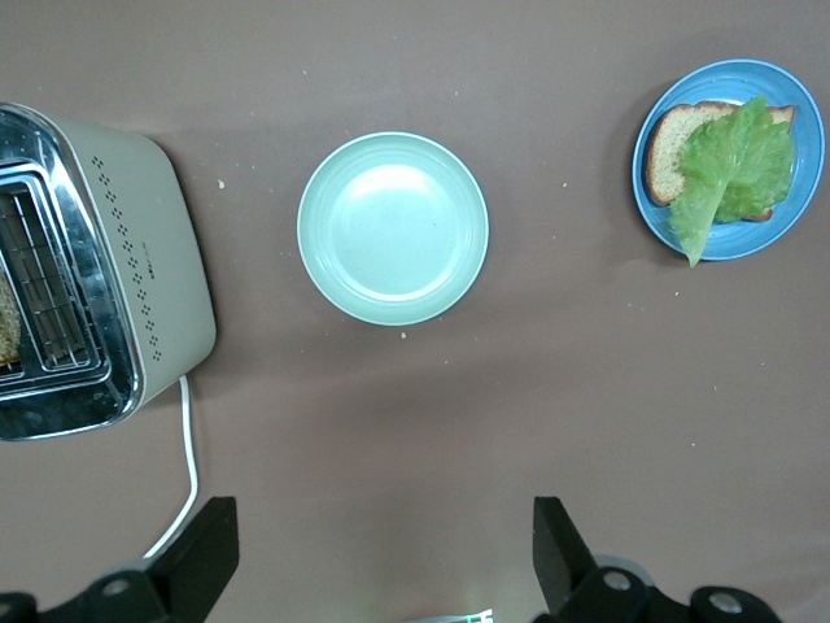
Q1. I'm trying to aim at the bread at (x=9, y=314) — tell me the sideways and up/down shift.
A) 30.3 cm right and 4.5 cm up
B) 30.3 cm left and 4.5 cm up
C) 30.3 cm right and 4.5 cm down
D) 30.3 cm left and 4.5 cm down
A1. B

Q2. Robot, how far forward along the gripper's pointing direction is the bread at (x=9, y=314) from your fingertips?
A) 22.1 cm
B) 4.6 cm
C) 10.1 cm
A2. A

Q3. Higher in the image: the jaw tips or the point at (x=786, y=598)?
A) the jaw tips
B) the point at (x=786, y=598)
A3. A

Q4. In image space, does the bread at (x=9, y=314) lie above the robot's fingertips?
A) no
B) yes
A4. B

